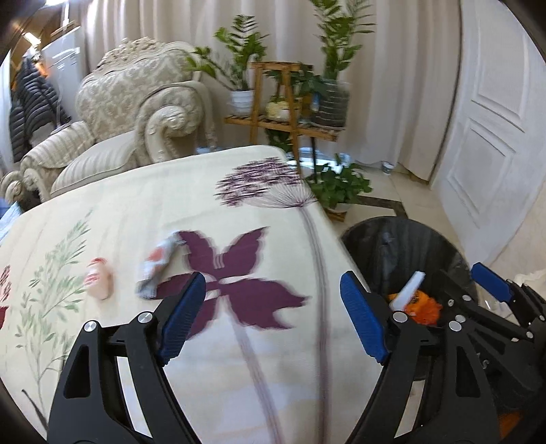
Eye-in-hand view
camera to the point at (299, 161) distance pls
[centimeters] Answer in JSON.

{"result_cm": 92.6}

Say the depth of the point at (216, 173). [centimeters] Answer in JSON.

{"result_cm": 29.4}

How far is the point at (116, 108) from me, looking through this camera? [centimeters] Answer in JSON.

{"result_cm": 101.4}

The point at (212, 397) and the point at (249, 190): which of them is farther from the lens? Answer in JSON.

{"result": "point at (249, 190)"}

Depth estimate for the point at (366, 271), please. [centimeters] Answer in JSON.

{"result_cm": 32.1}

